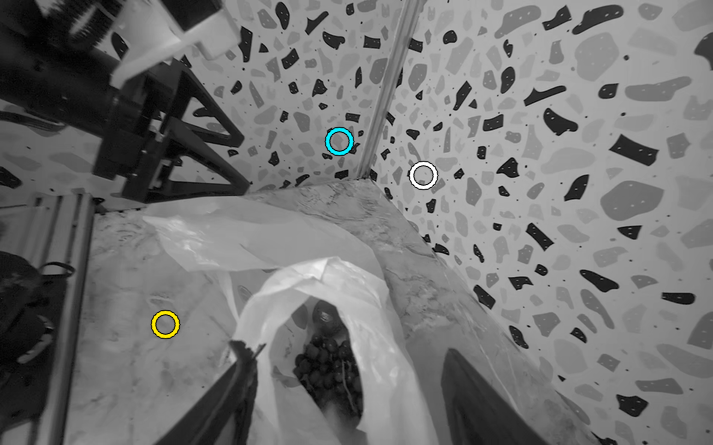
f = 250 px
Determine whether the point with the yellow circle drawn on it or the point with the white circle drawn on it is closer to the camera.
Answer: point with the yellow circle drawn on it
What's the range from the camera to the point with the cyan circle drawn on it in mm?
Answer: 777
